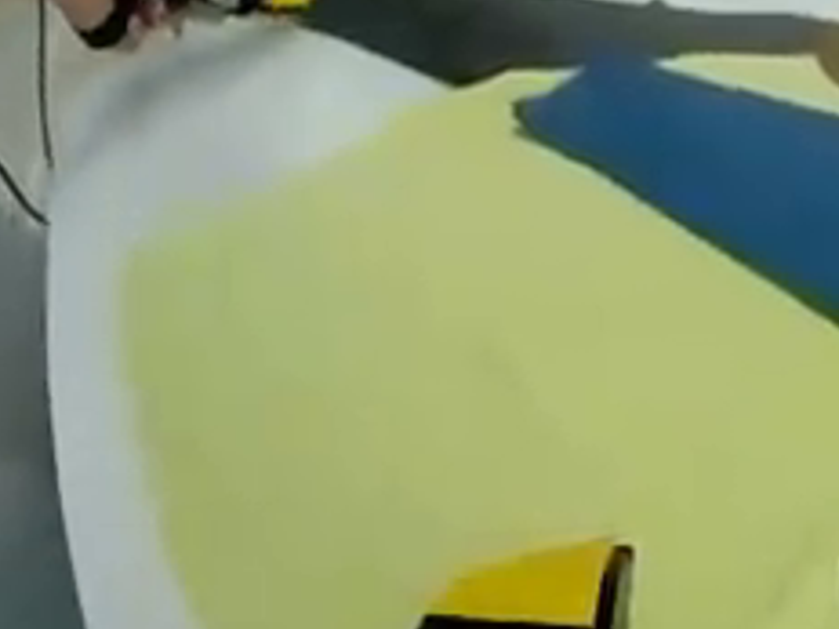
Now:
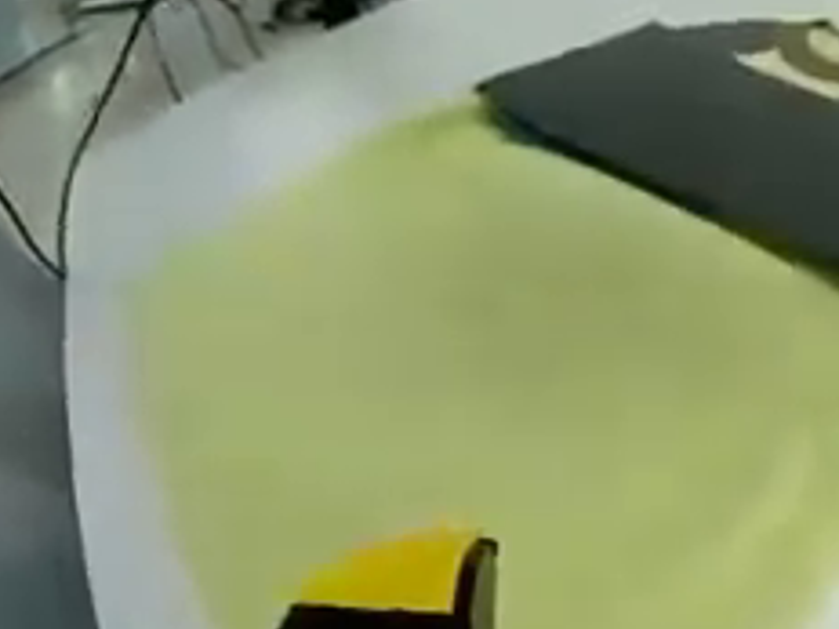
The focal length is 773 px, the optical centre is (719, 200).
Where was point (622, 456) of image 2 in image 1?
[653, 534]
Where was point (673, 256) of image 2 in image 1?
[707, 301]
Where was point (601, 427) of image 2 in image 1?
[631, 498]
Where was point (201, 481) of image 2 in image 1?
[209, 512]
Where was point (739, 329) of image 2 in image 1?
[775, 398]
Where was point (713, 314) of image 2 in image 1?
[748, 377]
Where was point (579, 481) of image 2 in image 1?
hidden
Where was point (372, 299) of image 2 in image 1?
[385, 316]
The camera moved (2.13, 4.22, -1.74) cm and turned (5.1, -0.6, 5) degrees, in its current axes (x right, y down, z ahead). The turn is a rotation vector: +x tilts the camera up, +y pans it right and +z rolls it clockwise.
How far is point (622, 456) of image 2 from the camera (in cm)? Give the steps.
Same point in image 1: (653, 534)
Lens distortion: too large to triangulate
Depth by eye ≈ 22.1 cm
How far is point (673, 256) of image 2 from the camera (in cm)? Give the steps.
Same point in image 1: (707, 301)
Lens distortion: small
With the camera's turn undone = (707, 301) rotated by (-5.1, 0.6, -5) degrees = (727, 372)
Parallax in y = 372 - 256 = 116 px
Pixels from centre = 372 - 200 = 172 px
Depth = (focal length * move down - pixels from centre * move ahead) / parallax = (773 * 4.22 - 172 * (-1.74)) / 116 = (3262.06 - (-299.28)) / 116 = 3561.34 / 116 = 30.7 cm
